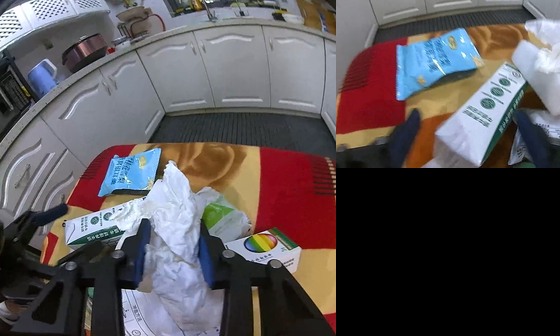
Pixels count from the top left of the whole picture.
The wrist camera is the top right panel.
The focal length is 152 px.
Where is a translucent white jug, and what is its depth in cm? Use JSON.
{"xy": [549, 85], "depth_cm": 11.2}
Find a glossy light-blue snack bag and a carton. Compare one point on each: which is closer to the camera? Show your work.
Glossy light-blue snack bag: at (433, 61), depth ≈ 17.7 cm
Carton: at (482, 117), depth ≈ 10.2 cm
Compare the depths: 10.2 < 17.7
Closer: carton
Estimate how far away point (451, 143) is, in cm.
8.3
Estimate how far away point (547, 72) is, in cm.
11.4
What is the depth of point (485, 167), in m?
0.135
